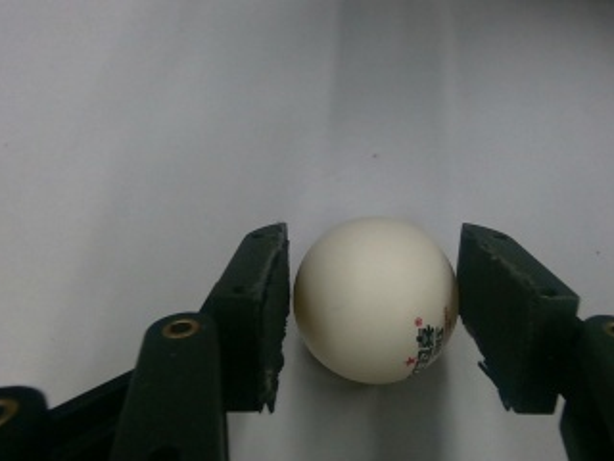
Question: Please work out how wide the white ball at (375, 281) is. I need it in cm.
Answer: 3.3 cm wide.

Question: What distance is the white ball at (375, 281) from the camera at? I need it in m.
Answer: Its depth is about 0.077 m.

